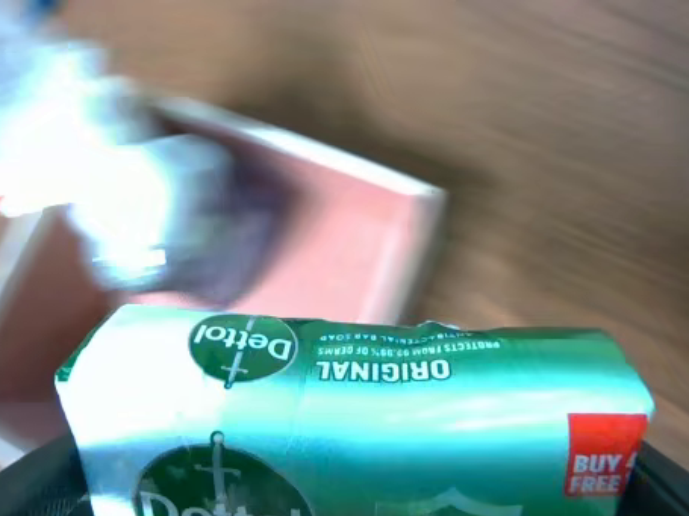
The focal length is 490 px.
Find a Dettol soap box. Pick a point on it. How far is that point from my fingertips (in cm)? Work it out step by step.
Where the fingertips would meet: pixel (353, 450), depth ~ 9.5 cm
Dettol soap box: pixel (303, 432), depth ~ 6.6 cm
Forward = object depth - fingertip depth = 6.6 - 9.5 = -2.9 cm
Right of the fingertips ~ -0.7 cm
Down from the fingertips ~ -1.3 cm
Total distance = sqrt(forward**2 + right**2 + down**2) = sqrt((-2.9)**2 + (-0.7)**2 + (-1.3)**2) = 3.3 cm
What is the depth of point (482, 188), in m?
0.308
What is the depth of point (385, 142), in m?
0.324
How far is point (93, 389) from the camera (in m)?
0.068
